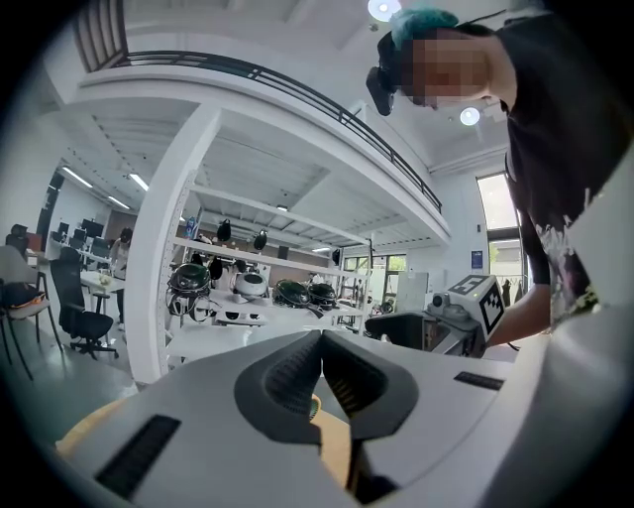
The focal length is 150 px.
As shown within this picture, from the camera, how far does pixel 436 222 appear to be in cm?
286.9

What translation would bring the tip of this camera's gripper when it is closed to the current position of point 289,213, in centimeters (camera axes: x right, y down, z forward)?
(-28.1, -41.2, 116.9)

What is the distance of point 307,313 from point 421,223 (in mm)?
2713

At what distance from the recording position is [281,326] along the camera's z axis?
183.3 centimetres

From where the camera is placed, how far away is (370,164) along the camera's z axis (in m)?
1.729

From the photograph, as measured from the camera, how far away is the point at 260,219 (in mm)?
1534

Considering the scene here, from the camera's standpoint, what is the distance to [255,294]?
1201 millimetres

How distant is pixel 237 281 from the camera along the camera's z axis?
1243 mm

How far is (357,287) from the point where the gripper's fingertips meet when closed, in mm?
6139

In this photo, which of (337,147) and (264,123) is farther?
(337,147)

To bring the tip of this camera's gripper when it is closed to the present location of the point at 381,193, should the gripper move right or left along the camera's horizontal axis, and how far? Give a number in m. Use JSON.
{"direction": "right", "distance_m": 0.863}

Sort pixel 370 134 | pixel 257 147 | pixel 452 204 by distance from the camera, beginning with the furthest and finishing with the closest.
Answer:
pixel 452 204 > pixel 370 134 > pixel 257 147

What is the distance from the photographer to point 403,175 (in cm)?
199.8

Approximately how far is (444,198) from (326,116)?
4373 millimetres

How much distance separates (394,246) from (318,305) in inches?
167.64

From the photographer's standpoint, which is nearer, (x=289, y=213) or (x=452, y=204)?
(x=289, y=213)

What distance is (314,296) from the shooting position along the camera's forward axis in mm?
1600

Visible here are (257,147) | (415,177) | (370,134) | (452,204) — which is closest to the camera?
(257,147)

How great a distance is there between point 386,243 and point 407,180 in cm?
330.3

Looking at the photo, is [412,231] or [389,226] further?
[412,231]

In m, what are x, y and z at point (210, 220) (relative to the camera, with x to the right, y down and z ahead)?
(-3.774, -1.156, 4.400)

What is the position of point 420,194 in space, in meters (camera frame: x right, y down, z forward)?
(1.770, -1.060, 2.281)

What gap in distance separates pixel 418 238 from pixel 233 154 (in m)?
4.970

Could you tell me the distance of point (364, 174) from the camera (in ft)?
5.433

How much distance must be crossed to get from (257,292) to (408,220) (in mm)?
2904

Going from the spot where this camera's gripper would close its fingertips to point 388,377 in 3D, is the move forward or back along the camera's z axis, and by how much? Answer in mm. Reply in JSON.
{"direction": "back", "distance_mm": 58}

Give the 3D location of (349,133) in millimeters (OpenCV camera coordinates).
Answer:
(328, -1406, 1450)
